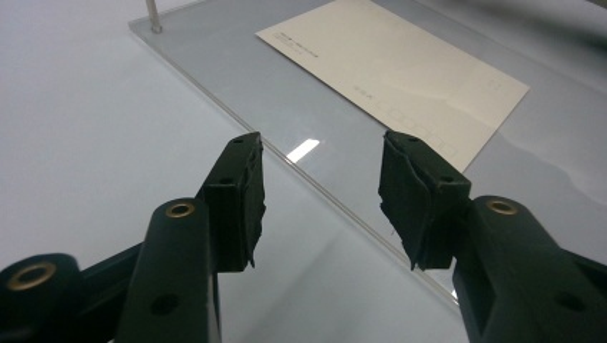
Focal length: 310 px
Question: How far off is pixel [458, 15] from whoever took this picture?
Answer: About 317 millimetres from the camera.

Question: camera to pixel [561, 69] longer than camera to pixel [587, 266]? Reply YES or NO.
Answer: YES

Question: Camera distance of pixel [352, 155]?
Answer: The depth is 186 millimetres.

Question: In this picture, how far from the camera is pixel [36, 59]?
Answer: Somewhere near 202 millimetres.

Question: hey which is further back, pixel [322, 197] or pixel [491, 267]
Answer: Pixel [322, 197], it's more distant.

